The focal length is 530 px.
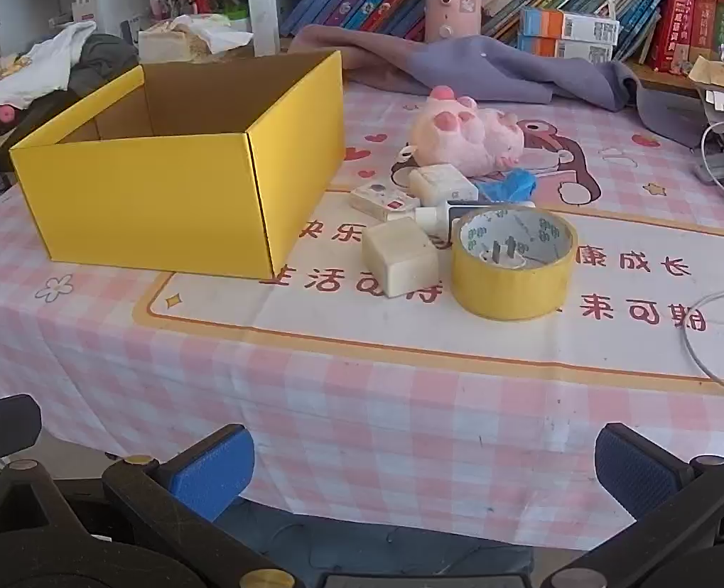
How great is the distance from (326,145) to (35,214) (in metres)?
0.28

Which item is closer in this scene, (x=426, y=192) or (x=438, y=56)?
(x=426, y=192)

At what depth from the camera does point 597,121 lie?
61.7 cm

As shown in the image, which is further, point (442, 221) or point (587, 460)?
point (442, 221)

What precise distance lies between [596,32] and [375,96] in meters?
0.34

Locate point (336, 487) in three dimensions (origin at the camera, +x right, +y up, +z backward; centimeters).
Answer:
(-2.2, -14.8, -39.0)

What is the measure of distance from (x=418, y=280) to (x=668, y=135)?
18.05 inches

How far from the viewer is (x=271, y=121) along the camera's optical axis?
347 mm

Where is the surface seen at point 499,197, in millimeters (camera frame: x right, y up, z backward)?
(118, 85, -444)

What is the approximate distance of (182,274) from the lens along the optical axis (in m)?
0.41

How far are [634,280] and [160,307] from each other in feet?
1.18

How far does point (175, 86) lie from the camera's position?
20.72 inches

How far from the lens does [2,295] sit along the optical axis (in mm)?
406

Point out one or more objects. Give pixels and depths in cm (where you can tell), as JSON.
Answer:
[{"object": "cream soap-like block", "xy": [400, 258], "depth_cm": 35.5}, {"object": "yellow tape roll", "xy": [514, 263]}, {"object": "pink plush toy", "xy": [468, 132], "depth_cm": 45.4}, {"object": "pink checked tablecloth", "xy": [440, 434], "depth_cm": 31.0}, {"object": "blue wrapper", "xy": [509, 183], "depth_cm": 45.4}, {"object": "yellow cardboard box", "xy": [169, 185], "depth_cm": 35.2}]

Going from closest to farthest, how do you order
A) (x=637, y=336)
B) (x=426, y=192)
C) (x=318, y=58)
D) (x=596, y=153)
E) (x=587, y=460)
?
(x=587, y=460)
(x=637, y=336)
(x=426, y=192)
(x=318, y=58)
(x=596, y=153)

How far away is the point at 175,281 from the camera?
40.0 centimetres

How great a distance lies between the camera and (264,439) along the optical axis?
1.209 ft

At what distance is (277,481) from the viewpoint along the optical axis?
412 mm
